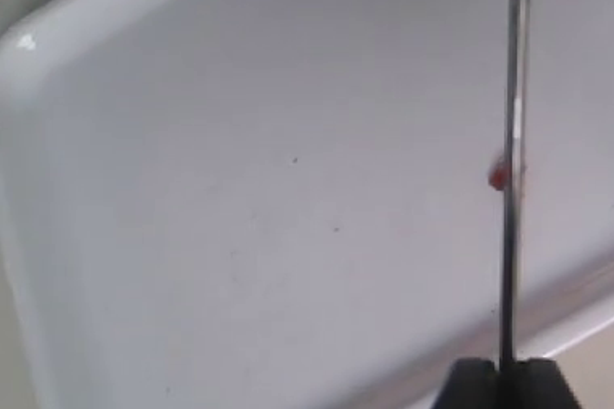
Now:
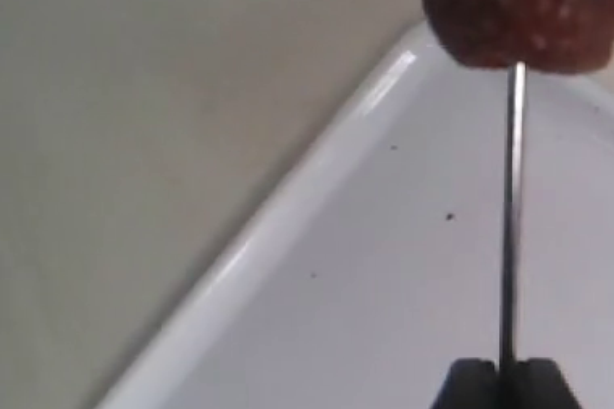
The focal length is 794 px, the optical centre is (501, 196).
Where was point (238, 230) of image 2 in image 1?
out of view
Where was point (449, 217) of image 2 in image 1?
out of view
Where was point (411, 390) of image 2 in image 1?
[410, 101]
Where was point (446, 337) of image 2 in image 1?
[466, 60]
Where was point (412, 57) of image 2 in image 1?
out of view
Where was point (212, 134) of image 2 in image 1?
out of view
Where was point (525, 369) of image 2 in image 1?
on the gripper
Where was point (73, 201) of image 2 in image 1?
out of view
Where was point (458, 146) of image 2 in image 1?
out of view
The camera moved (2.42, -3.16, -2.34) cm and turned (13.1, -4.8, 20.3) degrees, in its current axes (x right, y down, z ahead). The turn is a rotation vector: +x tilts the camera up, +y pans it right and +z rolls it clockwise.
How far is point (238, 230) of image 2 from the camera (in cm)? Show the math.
Match in image 1: out of view, so can't triangulate
Depth by eye ≈ 33.6 cm
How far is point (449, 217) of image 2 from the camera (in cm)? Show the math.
Match in image 1: out of view, so can't triangulate
Depth by eye ≈ 28.9 cm
